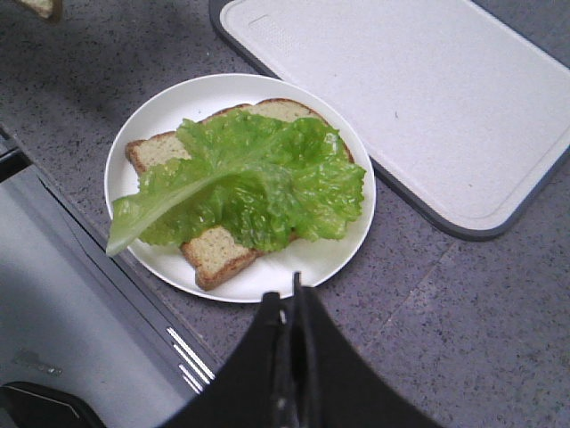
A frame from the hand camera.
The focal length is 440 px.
**what is distance of pixel column 368, row 81 to the camera
Tell me briefly.**
Looks like 38.6 cm.

**What's the depth of pixel column 426, row 277 in this frame? Answer in a sentence.**
I'd say 30.7 cm.

**Is pixel column 17, row 53 more in the foreground than pixel column 170, row 180? (yes/no)**
no

**What depth would a depth sensor at the camera report for pixel column 492, row 25? Answer in a sentence.**
The camera is 45.2 cm from pixel column 492, row 25.

**How far back from the lens is pixel column 447, row 131? Answer in a sentence.**
I'd estimate 37.0 cm.

